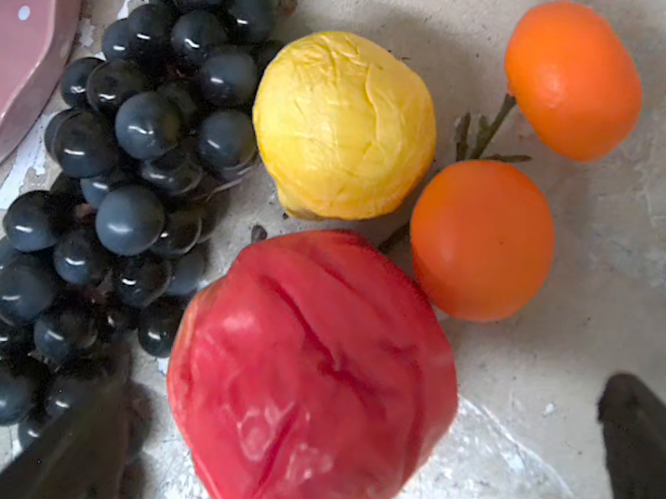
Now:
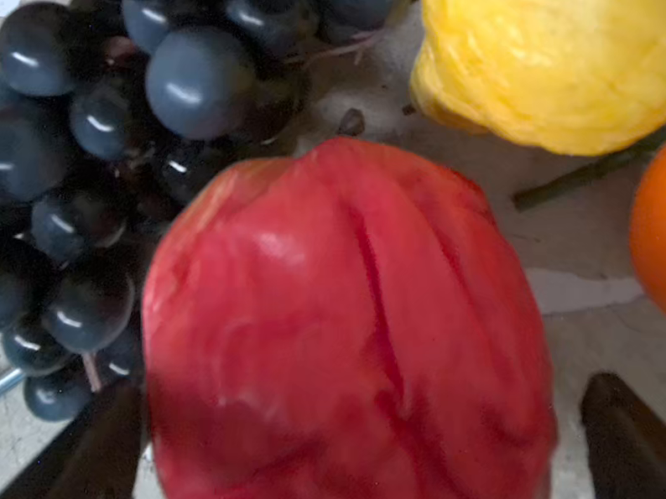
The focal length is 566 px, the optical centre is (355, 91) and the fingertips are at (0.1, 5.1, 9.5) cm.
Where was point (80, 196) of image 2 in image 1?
[65, 314]
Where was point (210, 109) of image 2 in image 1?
[135, 234]
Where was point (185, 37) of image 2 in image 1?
[117, 194]
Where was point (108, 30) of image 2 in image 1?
[75, 200]
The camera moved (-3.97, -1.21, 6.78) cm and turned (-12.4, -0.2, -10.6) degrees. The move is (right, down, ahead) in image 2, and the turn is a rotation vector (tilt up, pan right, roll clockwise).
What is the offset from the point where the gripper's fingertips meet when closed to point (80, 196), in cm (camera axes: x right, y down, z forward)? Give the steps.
Match in image 1: (65, 314)
Lens distortion: small, but non-square pixels can throw off triangulation
Depth ≈ 11.4 cm
Right of the camera = (x − centre x) × depth / focal length = (80 − 355) × 11.4 / 566 = -5.5 cm
Down from the camera = (y − centre y) × depth / focal length = (196 − 91) × 11.4 / 566 = 2.1 cm
From the fingertips = (right, down, depth) − fingertips = (-5.5, 2.1, 11.4) − (0.1, 5.1, 9.5) = (-5.6, -3.0, 1.9) cm
Between the fingers? no
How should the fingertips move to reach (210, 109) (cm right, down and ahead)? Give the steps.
Match in image 1: (135, 234)
Lens distortion: small
Without the rotation = (135, 234) rotated by (12.4, 0.2, 10.6) degrees = (131, 68)
Shift in x = 131 − 210 = -79 px
Pixels from centre = 131 − 355 = -224 px
Depth = (focal length × move right − pixels from centre × move ahead) / shift = (566 × (-3.97) − (-224) × 6.78) / (-79) = (-2247.02 − (-1518.72)) / (-79) = -728.3 / (-79) = 9.2 cm
Right of the camera = (x − centre x) × depth / focal length = (210 − 355) × 9.2 / 566 = -2.4 cm
Down from the camera = (y − centre y) × depth / focal length = (109 − 91) × 9.2 / 566 = 0.3 cm
From the fingertips = (right, down, depth) − fingertips = (-2.4, 0.3, 9.2) − (0.1, 5.1, 9.5) = (-2.5, -4.8, -0.3) cm
Between the fingers? no
